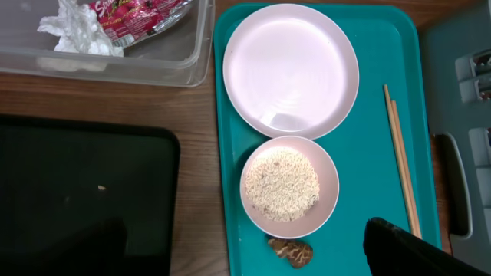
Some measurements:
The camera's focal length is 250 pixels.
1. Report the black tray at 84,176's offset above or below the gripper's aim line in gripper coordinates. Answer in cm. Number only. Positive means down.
10.3
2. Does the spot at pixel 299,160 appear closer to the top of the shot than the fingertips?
yes
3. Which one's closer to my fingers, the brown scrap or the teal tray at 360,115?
brown scrap
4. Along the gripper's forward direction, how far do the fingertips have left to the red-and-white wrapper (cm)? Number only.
24.8
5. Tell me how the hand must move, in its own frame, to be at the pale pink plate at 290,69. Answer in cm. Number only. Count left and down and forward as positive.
-6.2, -0.6, 28.5
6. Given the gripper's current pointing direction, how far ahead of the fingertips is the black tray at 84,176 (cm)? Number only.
18.0
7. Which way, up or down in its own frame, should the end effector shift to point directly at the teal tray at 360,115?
down
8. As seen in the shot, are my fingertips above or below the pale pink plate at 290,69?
below
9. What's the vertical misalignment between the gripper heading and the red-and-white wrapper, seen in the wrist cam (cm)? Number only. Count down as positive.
-7.4
